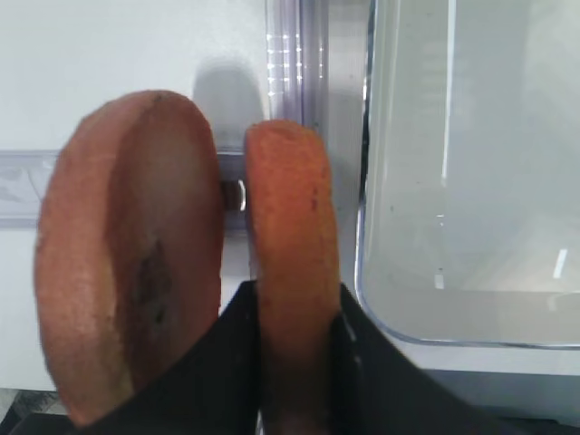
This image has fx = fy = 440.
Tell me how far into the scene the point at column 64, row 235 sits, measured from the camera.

8.7 centimeters.

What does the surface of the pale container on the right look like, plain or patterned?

Plain and smooth, with shiny highlights

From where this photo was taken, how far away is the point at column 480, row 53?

15.6 centimeters.

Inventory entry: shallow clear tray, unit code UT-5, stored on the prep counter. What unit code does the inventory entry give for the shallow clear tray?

The unit code given for the tray is UT-5.

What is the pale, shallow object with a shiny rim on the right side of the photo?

It is a tray or shallow container.

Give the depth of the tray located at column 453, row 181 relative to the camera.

17.4 centimeters.

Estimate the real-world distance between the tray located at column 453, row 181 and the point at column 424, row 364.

9.1 centimeters.

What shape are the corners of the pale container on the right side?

Rounded

